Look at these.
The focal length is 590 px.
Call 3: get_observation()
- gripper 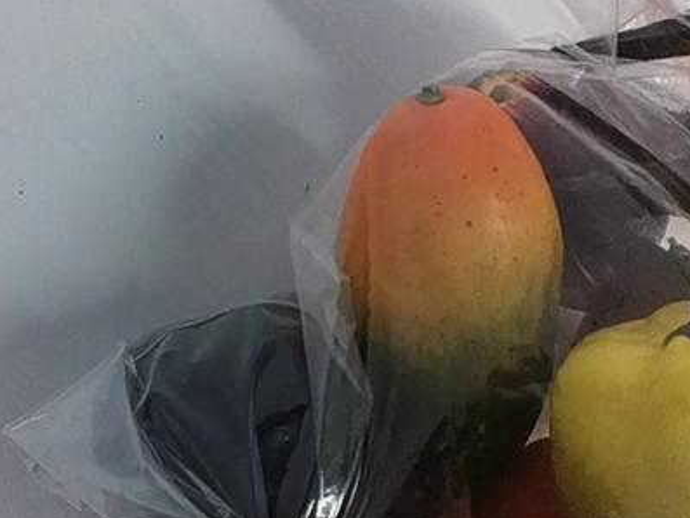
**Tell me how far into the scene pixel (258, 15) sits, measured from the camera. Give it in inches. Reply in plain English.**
The distance from the camera to pixel (258, 15) comes out to 7.8 inches.

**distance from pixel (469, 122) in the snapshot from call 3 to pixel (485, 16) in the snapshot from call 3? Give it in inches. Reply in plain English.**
The straight-line distance between pixel (469, 122) in the snapshot from call 3 and pixel (485, 16) in the snapshot from call 3 is 5.5 inches.

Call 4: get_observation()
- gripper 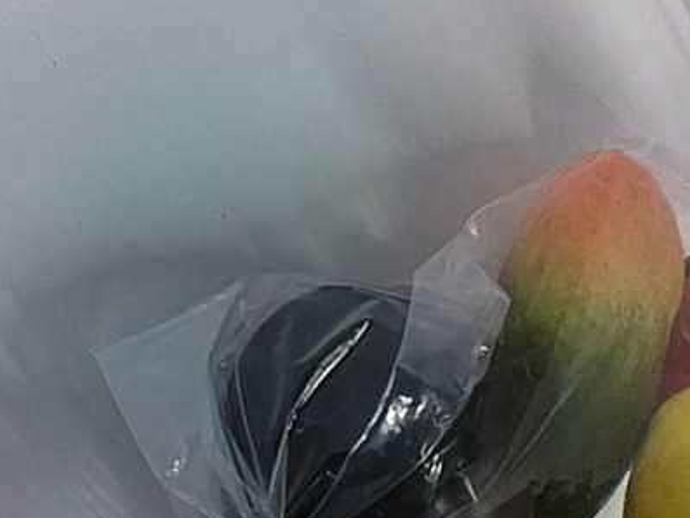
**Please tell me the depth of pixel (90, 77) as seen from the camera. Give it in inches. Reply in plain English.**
Along the camera's viewing axis, pixel (90, 77) is 5.5 inches out.

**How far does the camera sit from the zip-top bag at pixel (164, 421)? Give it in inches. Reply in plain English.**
The distance from the camera to the zip-top bag at pixel (164, 421) comes out to 5.7 inches.

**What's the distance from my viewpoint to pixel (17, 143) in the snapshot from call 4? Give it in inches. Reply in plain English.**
Seen from the camera, pixel (17, 143) in the snapshot from call 4 lies at a depth of 5.2 inches.

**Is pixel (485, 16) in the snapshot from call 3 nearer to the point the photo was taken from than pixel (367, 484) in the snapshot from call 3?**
no

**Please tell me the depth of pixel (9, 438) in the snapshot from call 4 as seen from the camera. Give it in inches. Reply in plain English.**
The distance from the camera to pixel (9, 438) in the snapshot from call 4 comes out to 5.1 inches.

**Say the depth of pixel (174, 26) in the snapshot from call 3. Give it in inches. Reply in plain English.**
The picture puts pixel (174, 26) in the snapshot from call 3 at a depth of 7.2 inches.

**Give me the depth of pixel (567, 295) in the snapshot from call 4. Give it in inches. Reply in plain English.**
Seen from the camera, pixel (567, 295) in the snapshot from call 4 lies at a depth of 5.9 inches.

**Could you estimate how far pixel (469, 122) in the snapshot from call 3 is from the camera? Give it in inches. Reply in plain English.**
Pixel (469, 122) in the snapshot from call 3 sits 5.3 inches from the camera.

